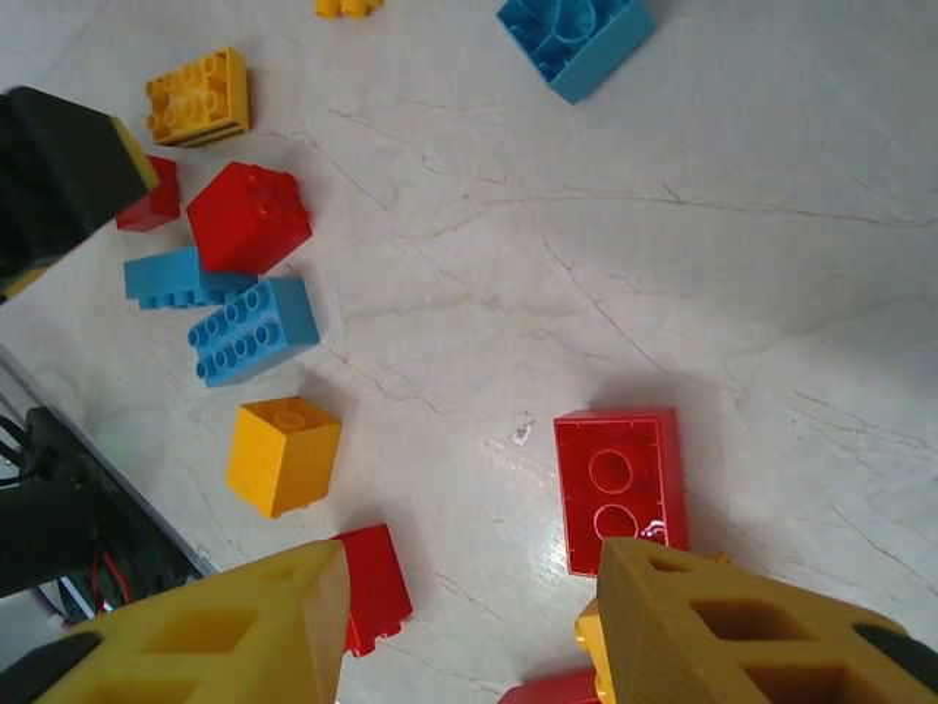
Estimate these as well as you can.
If the robot picked up the yellow cube at 285,443, it would carry it to the red lego at 617,455 by moving it to the right in the frame.
In this photo, the way the blue lego brick at 266,326 must go, left or right, to reach the red lego at 617,455 is right.
To get the blue lego brick at 266,326 to the position of the red cube at 157,209, move it in camera terms 0.079 m to the left, 0.065 m up and 0.061 m forward.
